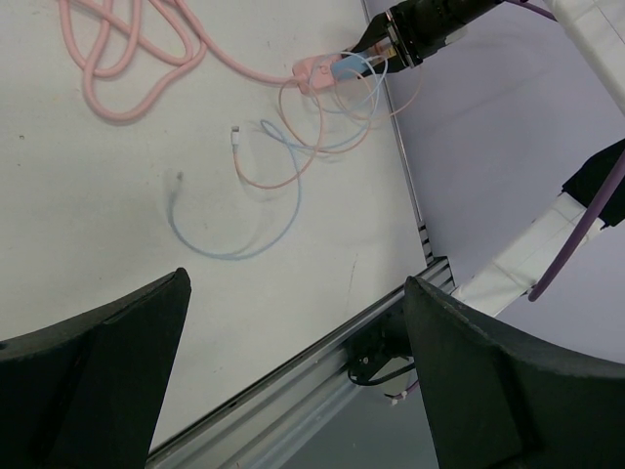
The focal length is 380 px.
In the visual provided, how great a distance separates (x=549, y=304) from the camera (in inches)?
28.14

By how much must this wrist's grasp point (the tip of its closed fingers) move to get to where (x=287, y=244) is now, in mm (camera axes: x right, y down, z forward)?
(-24, -8, 343)

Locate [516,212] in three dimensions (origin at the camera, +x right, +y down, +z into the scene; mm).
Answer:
(384, -46, 712)

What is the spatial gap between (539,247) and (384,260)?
26.4cm

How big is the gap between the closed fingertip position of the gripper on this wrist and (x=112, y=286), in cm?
24.7

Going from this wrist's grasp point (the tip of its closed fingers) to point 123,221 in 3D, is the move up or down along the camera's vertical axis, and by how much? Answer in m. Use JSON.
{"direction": "up", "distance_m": 0.032}

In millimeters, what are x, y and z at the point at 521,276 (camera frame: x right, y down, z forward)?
(247, 46, 445)

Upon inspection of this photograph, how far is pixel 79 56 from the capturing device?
33.4cm

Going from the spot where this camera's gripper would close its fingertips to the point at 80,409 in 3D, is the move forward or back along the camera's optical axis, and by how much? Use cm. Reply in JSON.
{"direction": "back", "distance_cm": 6.9}

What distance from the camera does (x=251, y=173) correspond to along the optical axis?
46.5 centimetres

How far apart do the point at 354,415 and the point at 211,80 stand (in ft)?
1.565

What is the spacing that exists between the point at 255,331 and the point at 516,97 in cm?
59.9

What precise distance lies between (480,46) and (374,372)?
59.7cm

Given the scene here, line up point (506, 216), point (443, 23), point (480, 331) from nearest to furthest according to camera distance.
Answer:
point (480, 331), point (443, 23), point (506, 216)

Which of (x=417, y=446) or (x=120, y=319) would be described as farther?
(x=417, y=446)

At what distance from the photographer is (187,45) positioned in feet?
1.380

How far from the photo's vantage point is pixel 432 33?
483mm

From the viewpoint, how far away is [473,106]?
718 millimetres

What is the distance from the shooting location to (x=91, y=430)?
0.084m

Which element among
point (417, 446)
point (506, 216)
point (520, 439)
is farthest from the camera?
point (506, 216)

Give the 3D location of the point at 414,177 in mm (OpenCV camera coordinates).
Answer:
(224, -129, 828)

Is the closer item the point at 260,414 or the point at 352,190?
the point at 260,414

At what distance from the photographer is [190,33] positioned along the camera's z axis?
427 mm

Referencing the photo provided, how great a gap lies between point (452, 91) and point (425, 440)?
64.4 centimetres

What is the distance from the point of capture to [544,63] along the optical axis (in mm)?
628

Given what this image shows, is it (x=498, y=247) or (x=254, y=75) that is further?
(x=498, y=247)

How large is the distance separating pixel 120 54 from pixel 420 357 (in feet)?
1.276
